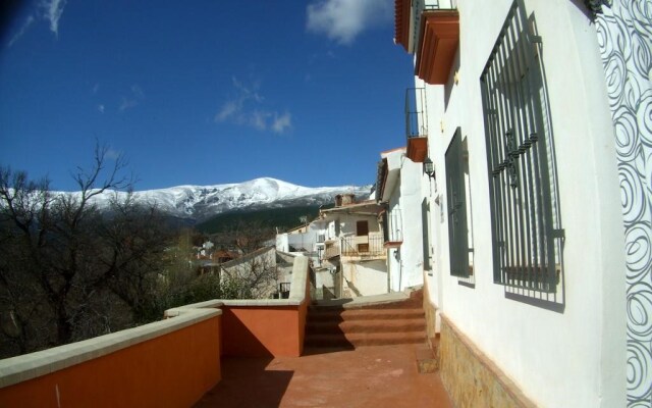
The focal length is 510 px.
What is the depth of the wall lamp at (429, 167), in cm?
819.5
